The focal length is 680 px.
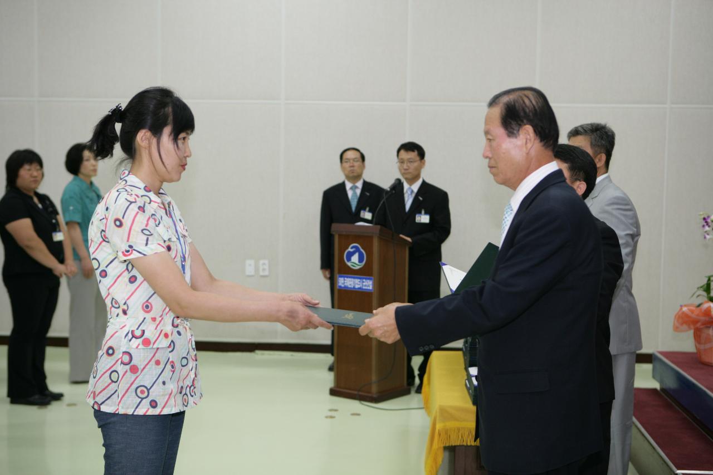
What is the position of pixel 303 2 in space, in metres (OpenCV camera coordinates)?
(-0.50, -2.23, 6.44)

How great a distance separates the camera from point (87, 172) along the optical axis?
5.21 meters

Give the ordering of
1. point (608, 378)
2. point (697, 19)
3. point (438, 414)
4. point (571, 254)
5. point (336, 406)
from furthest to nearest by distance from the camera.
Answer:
point (697, 19), point (336, 406), point (438, 414), point (608, 378), point (571, 254)

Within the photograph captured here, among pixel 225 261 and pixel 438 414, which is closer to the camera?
pixel 438 414

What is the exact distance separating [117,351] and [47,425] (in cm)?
308

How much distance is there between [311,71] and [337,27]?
48cm

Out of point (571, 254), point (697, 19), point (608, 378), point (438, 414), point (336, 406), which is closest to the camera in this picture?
point (571, 254)

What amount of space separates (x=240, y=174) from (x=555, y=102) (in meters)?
3.05

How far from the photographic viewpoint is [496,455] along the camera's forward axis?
5.52ft

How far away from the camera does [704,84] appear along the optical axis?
621 cm

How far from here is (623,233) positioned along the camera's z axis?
2801mm

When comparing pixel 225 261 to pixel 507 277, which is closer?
pixel 507 277

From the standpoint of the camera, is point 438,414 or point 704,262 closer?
point 438,414

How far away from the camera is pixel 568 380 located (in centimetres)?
163

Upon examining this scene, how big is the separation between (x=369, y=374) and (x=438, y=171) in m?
2.37

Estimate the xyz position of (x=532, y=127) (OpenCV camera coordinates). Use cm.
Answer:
(45, -28, 174)

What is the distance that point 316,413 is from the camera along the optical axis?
15.1ft

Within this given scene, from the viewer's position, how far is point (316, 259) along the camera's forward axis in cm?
658

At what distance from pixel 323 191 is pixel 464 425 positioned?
3.51 meters

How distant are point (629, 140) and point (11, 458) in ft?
18.1

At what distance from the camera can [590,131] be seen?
3051 mm

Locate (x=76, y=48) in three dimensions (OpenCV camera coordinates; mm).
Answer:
(-2741, -1846, 6629)

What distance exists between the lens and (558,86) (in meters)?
6.30
